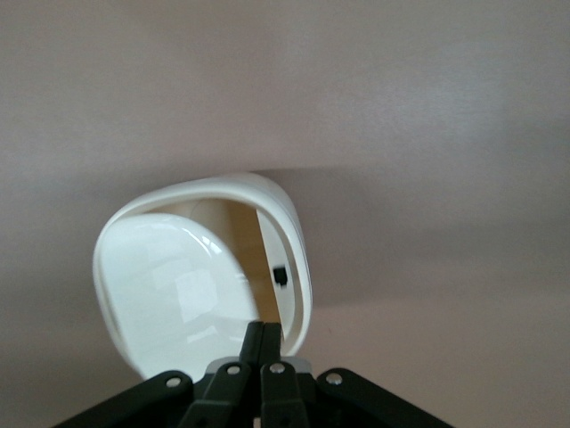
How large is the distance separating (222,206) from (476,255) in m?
0.251

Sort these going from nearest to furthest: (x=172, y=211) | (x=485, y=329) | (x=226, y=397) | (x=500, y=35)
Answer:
(x=226, y=397) → (x=172, y=211) → (x=500, y=35) → (x=485, y=329)

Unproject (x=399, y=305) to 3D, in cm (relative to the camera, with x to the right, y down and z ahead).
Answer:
(11.3, 9.3, 35.0)

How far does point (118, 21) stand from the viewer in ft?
1.003

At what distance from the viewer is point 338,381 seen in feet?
0.328

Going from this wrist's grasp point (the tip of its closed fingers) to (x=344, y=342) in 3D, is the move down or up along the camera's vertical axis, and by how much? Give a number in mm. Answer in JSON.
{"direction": "down", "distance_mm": 82}

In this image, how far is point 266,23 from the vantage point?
302 millimetres

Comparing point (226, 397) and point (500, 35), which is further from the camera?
point (500, 35)

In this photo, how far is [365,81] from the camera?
1.012 ft

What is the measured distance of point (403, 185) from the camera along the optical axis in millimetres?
326

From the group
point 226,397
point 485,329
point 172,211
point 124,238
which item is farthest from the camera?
point 485,329

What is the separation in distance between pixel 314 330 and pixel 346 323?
34mm

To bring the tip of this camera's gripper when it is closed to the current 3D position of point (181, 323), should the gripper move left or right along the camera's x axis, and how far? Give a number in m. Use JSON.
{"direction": "left", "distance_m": 0.051}

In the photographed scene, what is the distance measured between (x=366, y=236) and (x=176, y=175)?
194mm

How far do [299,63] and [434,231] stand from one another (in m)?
0.203

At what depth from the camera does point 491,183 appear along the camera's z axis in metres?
0.322

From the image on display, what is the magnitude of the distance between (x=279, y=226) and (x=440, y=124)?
209mm

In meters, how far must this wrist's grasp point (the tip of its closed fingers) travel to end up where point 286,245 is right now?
0.052

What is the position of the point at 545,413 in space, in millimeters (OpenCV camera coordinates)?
(277, 215, 369)

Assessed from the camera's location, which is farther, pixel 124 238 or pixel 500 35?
pixel 500 35

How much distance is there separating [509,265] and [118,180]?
39.5 cm

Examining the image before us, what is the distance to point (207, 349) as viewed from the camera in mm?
196

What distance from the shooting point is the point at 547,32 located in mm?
295

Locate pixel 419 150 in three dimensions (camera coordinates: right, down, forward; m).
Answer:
(0.121, -0.060, 0.319)

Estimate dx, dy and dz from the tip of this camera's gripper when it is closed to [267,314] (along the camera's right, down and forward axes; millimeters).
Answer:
(-3, 8, 57)

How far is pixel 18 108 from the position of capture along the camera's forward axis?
0.325 meters

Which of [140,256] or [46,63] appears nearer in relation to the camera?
[140,256]
